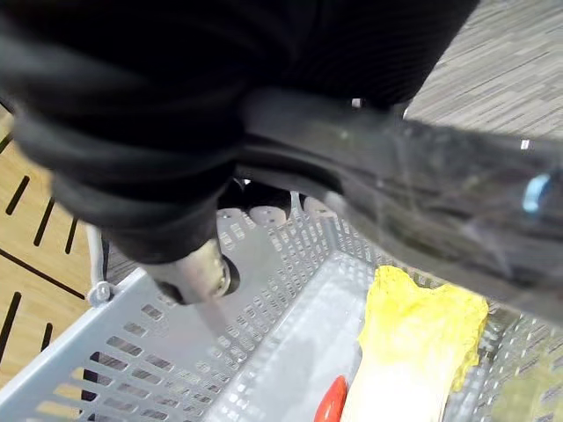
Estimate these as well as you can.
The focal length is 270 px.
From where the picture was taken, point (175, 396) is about 240 mm away.
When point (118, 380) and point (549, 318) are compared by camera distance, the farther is point (118, 380).
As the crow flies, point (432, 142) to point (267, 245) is 217 mm.
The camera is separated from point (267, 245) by 262 mm.
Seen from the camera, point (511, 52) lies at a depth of 1125 mm.
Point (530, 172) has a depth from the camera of 45 mm.
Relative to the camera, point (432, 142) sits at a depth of 52 mm.
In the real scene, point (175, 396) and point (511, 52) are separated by 1680 mm, point to point.
